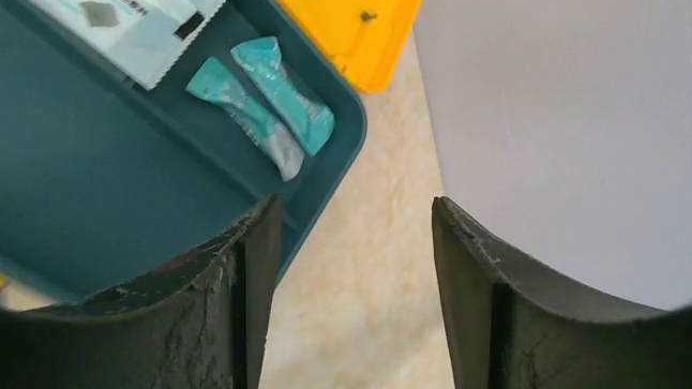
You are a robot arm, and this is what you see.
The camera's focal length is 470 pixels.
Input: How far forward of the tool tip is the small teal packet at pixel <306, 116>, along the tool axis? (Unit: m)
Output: Around 0.098 metres forward.
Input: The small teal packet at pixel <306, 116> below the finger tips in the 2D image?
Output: No.
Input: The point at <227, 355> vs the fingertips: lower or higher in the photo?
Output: The point at <227, 355> is lower in the photo.
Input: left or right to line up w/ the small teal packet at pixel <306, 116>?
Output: Left, I think.
